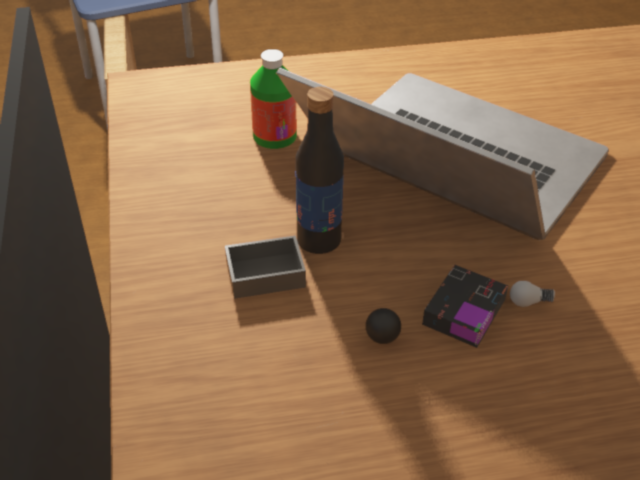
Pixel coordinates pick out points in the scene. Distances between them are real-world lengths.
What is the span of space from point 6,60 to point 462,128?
7.823 feet

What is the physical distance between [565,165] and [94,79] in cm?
224.5

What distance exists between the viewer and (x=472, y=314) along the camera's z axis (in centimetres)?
102.8

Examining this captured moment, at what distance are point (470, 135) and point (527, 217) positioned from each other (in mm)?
250

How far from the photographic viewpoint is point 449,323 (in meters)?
1.024

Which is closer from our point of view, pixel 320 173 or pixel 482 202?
pixel 320 173

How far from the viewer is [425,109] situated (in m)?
1.361

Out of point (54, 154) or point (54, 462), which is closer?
point (54, 462)

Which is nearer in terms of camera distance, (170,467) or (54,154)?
(170,467)

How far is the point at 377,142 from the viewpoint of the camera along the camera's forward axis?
1148mm

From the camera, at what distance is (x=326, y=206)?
1.084 m

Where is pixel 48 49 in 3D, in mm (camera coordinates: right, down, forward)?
(-1026, -720, 3263)

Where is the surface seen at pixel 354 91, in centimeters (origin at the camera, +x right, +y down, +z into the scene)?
(5.7, -24.4, 141.7)

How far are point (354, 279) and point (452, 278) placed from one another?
0.125m

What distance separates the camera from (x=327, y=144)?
103.3 centimetres

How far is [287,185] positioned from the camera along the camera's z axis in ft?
4.073

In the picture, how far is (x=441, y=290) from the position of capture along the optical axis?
3.464ft
